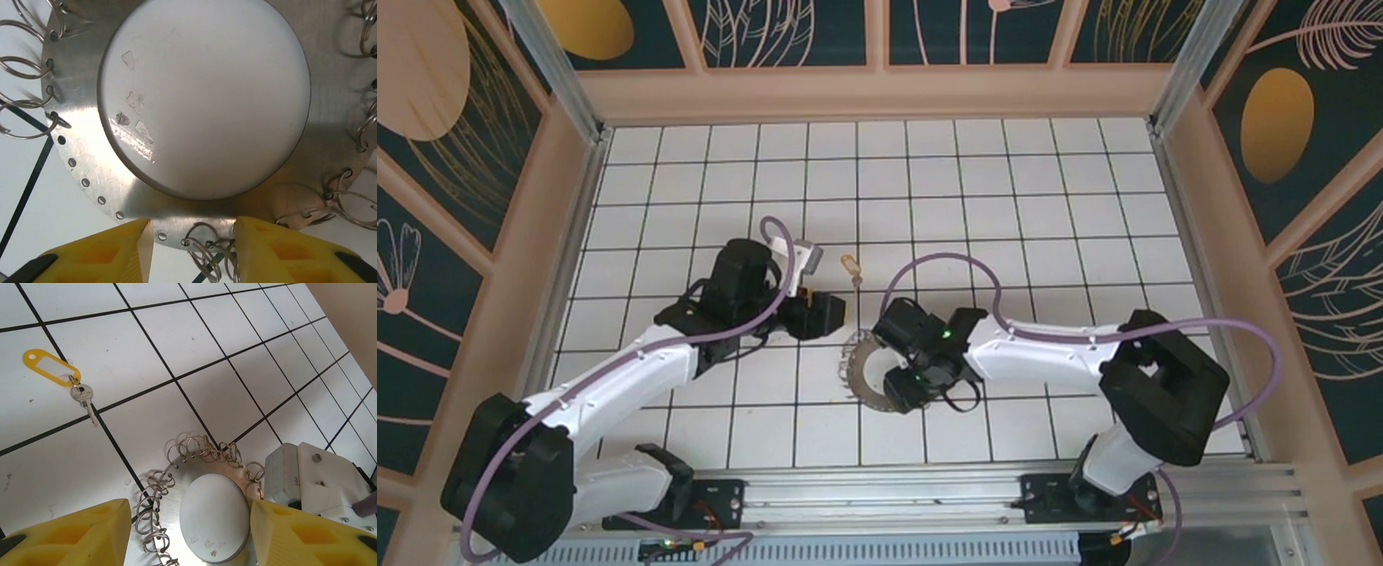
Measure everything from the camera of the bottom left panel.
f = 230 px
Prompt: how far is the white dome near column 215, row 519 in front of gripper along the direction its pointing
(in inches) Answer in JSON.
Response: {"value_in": 4}

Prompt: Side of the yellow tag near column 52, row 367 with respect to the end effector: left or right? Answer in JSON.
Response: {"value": "left"}

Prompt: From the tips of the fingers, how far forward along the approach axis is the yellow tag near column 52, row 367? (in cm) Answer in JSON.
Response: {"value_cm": 14}

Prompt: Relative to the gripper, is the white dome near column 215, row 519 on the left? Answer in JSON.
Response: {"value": false}

